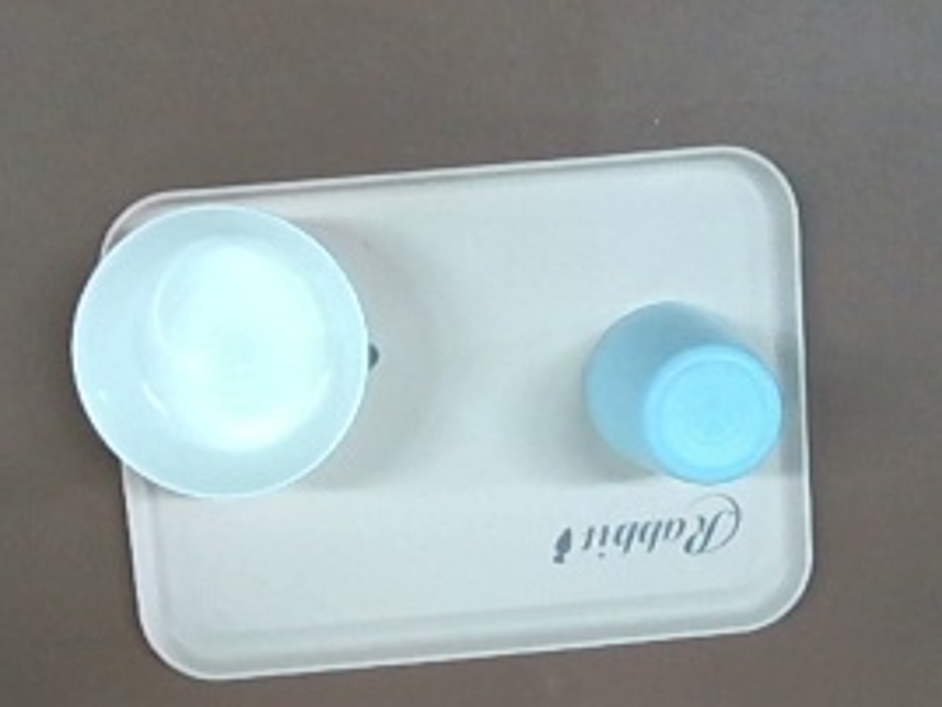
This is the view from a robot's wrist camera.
Suppose the planner mirrors the frame horizontally. Which side, right or left, holds the light blue cup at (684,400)? Answer: left
Which side edge of the frame is the light blue cup closest to: left or right? Answer: right
